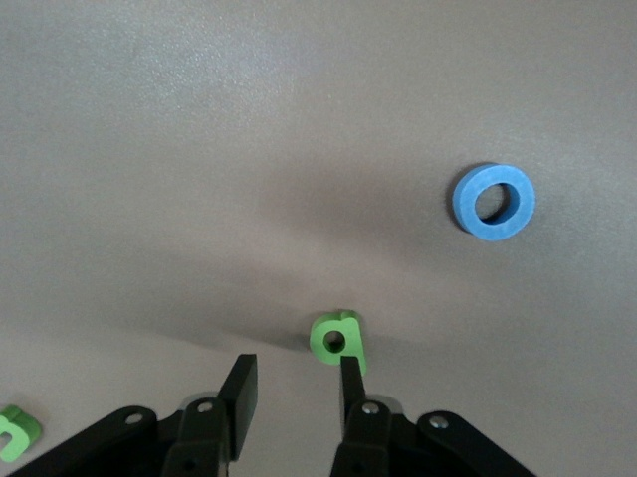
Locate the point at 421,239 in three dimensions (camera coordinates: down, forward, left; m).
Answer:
(-0.001, 0.175, -0.045)

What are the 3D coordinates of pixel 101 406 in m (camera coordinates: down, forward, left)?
(0.086, 0.200, 0.115)

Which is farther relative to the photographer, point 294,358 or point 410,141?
point 294,358

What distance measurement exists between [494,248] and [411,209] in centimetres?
4.4

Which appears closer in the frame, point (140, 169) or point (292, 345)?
point (140, 169)

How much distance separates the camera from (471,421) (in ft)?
0.665

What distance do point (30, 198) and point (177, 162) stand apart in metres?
0.069

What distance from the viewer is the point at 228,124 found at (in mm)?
161

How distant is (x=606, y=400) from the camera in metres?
0.200

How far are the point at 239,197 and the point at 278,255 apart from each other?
0.032 meters

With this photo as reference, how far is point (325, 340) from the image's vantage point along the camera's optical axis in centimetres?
18.7

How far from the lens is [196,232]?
174mm

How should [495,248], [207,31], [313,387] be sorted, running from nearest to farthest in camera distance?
[207,31], [495,248], [313,387]

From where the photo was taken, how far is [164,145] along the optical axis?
163 mm

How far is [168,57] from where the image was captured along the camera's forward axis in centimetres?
15.4

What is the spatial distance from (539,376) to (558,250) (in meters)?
0.067

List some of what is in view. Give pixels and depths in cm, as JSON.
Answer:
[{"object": "green letter", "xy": [336, 340], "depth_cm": 18.8}]

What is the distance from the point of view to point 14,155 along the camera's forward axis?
16.4cm
